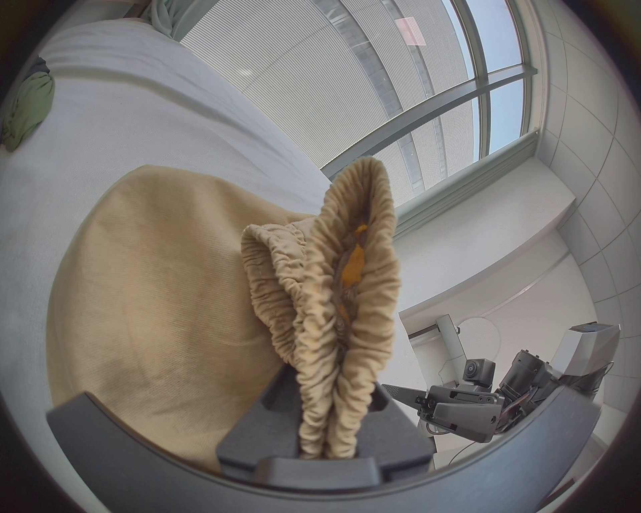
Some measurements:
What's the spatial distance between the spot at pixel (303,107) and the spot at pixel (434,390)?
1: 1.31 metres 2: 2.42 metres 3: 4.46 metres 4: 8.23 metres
1
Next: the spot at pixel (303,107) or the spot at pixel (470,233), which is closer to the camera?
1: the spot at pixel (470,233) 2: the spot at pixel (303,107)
2
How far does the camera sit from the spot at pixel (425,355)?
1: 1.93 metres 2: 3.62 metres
1
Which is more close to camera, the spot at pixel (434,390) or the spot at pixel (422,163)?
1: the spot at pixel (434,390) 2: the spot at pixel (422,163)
1
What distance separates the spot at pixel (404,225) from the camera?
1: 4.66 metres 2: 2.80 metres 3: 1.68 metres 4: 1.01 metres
3
